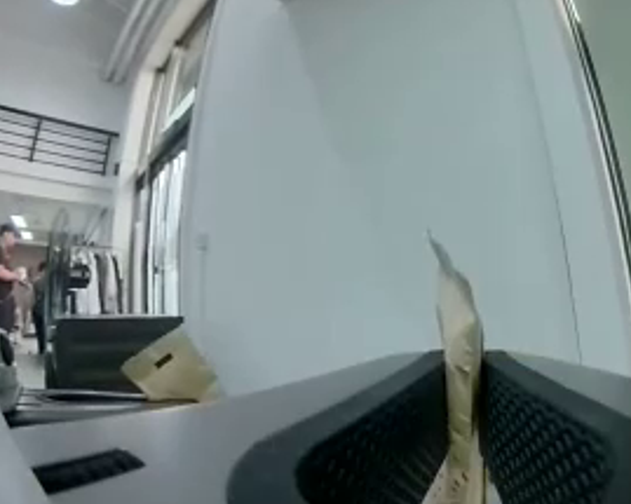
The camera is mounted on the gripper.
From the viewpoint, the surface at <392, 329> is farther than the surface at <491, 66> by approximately 0.29 meters.
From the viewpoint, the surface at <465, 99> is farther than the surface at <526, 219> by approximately 0.13 meters.
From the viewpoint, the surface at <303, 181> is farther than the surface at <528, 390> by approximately 1.32 meters.
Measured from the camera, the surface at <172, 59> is 4.50 meters away.
